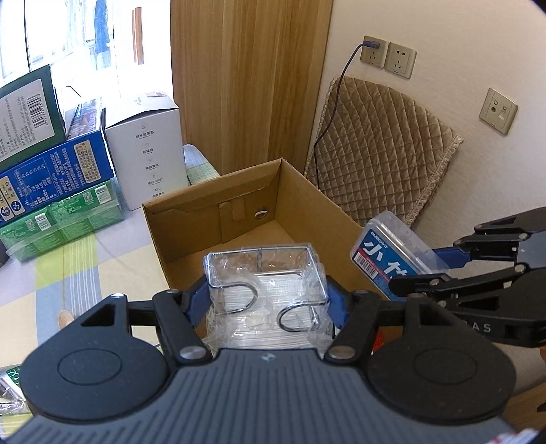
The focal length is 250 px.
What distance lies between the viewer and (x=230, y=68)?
56.9 cm

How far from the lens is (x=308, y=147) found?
36.38 inches

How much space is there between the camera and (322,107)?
2.379 ft

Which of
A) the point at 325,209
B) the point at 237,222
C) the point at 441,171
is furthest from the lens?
the point at 441,171

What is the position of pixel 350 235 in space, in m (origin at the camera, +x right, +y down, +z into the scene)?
(0.099, 0.019, 0.302)

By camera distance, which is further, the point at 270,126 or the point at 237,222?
the point at 270,126

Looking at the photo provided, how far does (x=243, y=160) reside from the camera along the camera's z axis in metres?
0.822

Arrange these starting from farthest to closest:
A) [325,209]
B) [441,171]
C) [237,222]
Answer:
1. [441,171]
2. [237,222]
3. [325,209]

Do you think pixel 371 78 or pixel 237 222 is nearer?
pixel 237 222

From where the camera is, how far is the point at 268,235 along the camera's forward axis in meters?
0.435

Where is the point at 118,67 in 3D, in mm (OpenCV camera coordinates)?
(-558, -563, 700)

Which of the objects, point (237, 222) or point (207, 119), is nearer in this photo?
point (237, 222)

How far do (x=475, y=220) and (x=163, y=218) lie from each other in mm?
707

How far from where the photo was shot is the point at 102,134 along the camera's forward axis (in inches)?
12.44

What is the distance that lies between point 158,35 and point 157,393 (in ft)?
2.380

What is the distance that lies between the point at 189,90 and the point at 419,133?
568 millimetres

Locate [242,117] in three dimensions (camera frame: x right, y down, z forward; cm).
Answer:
(-7.9, -29.5, 70.2)

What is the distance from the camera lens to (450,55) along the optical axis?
1.297 ft

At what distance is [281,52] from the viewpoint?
2.005 feet

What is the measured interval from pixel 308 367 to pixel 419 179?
626 millimetres

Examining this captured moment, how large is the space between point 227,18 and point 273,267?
1.972 feet

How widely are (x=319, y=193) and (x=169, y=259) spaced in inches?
9.66

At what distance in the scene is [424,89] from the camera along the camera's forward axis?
1.646 ft
